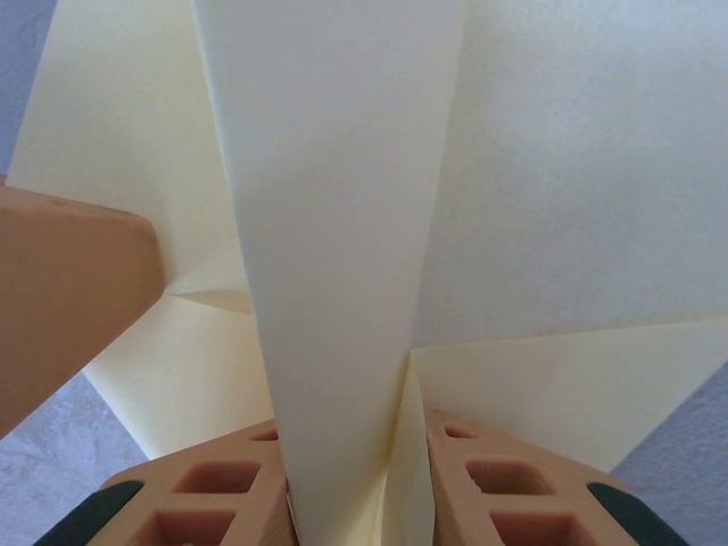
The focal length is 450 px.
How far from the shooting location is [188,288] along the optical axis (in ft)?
0.276

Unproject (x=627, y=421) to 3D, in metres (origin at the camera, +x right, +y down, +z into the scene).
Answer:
(0.047, 0.027, 0.078)

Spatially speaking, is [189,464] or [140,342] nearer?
[189,464]

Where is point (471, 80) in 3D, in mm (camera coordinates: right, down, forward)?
(19, -33, 78)

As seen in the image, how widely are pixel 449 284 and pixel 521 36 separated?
45 mm

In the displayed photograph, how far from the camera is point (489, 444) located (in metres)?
0.075

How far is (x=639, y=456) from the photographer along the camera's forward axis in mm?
79

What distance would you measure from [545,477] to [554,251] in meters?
0.038

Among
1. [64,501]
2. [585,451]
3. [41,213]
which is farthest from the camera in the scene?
[64,501]

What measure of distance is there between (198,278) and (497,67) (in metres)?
0.065

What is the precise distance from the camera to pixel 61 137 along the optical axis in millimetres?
74

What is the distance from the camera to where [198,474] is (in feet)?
0.231

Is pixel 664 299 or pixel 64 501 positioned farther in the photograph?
pixel 64 501

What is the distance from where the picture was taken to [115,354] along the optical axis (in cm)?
9.4

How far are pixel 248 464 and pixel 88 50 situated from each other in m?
0.071

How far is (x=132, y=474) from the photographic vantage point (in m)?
0.066

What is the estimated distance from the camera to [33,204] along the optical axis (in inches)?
2.46

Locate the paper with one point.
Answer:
(330, 228)
